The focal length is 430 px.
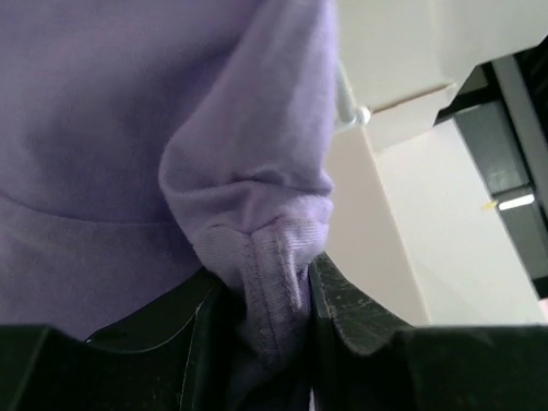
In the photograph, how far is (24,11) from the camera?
0.465ft

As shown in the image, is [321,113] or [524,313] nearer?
[321,113]

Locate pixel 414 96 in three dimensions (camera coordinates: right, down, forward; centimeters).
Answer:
(51.4, -40.0, 154.3)

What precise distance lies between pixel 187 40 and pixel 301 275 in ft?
0.249

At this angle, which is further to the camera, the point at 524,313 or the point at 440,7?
the point at 524,313

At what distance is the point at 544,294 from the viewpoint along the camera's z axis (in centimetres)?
358.4

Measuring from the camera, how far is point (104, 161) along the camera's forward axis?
0.142 metres

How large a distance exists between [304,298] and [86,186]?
3.36 inches

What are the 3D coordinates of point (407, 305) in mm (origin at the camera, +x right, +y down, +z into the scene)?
(233, 175, 735)

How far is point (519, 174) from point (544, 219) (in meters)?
0.439

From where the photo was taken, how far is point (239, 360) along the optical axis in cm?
11.0

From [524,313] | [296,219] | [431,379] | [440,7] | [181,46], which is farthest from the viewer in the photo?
[524,313]

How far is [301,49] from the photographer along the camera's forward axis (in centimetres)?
10.2

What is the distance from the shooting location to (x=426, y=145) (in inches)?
79.62

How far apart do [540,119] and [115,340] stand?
4.311 m

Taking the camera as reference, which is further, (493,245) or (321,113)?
(493,245)

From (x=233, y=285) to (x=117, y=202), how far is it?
6.0 centimetres

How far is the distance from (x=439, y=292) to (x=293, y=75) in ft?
6.499

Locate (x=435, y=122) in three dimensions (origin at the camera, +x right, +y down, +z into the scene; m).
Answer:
(0.781, -0.402, 2.039)

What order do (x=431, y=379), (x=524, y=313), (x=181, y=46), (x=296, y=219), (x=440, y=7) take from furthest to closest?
(x=524, y=313), (x=440, y=7), (x=181, y=46), (x=296, y=219), (x=431, y=379)

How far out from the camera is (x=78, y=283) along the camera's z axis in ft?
0.478

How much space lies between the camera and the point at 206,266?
0.110 meters

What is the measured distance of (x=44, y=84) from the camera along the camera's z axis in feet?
0.460
